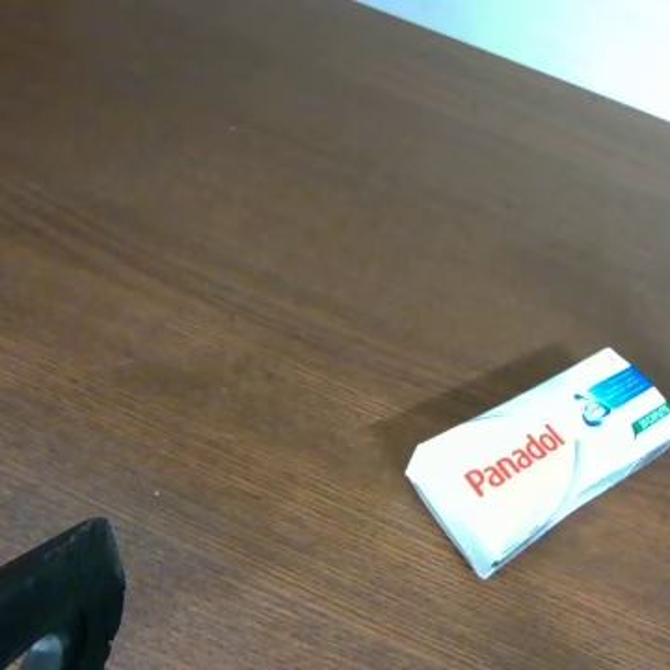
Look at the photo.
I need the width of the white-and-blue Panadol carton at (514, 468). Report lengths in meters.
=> 0.050 m
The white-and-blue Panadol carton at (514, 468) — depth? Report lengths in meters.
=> 0.232 m
